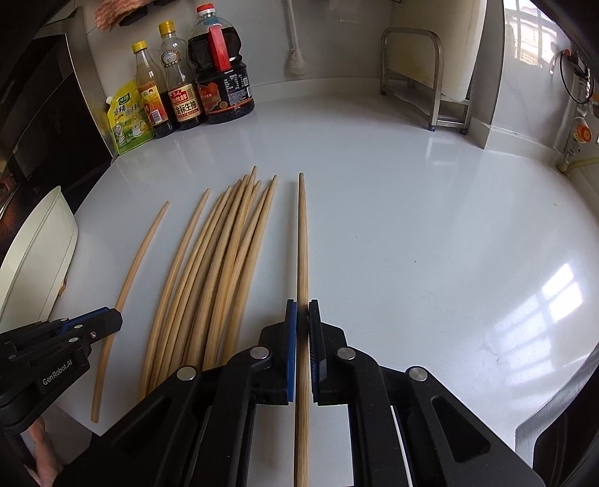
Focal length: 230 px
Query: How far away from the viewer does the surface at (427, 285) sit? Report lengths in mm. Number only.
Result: 139
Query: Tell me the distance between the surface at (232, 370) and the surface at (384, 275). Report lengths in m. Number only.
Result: 0.116
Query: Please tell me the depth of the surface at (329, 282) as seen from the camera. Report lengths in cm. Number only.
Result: 15.0
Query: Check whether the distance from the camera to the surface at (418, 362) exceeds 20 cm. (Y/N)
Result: N
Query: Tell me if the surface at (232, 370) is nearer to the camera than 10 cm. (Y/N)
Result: Y
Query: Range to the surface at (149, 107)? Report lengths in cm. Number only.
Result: 32.8
